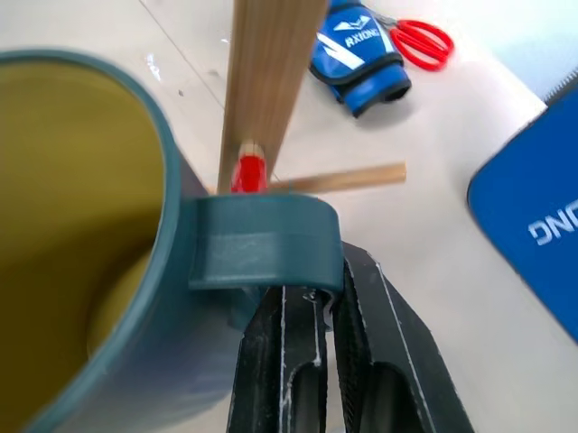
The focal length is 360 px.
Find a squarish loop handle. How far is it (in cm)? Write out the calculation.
Position in the image: (264, 242)
Edge pixels: (265, 286), (267, 194)
Span in pixels = √((267 - 265)² + (286 - 194)²) = 92 px
Real span ≈ 1.7 cm
Depth = focal length · real span / span in pixels = 360 · 1.7 / 92 = 6.7 cm
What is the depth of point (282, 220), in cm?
6.8
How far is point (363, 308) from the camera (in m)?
0.07
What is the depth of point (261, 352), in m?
0.06
